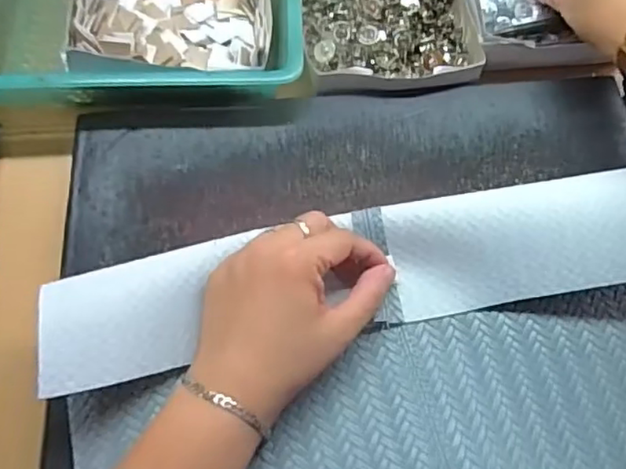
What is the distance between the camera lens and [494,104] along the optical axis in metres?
0.434

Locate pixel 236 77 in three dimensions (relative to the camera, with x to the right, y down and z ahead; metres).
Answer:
(-0.051, -0.107, 0.404)

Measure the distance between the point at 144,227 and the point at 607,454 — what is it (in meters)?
0.315

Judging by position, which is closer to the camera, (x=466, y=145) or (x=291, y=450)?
(x=291, y=450)

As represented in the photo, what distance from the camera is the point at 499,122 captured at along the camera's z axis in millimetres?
427

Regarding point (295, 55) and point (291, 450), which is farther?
point (295, 55)

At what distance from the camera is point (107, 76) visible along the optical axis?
1.343 ft

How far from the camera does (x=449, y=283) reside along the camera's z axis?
38.2cm

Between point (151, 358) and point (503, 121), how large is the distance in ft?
0.931

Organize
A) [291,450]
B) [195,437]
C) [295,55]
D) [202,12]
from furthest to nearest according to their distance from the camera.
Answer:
[202,12] > [295,55] > [291,450] > [195,437]

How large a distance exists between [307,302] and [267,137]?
141 millimetres

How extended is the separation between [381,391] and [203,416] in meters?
0.106

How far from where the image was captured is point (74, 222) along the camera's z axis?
1.336 feet

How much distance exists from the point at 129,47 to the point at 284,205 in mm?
152

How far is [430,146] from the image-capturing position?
0.422 metres

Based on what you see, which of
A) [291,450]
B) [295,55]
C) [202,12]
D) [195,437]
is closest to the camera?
[195,437]

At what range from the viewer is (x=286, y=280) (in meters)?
0.328

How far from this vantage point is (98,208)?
406mm

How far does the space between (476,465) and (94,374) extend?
0.691ft

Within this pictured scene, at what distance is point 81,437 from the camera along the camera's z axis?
36.3 centimetres

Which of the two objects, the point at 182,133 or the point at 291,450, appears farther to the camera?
the point at 182,133

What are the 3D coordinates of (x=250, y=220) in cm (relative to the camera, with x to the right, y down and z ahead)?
(-4.0, -1.1, 40.5)

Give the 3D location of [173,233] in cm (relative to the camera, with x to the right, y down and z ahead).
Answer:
(-8.9, -0.2, 40.1)
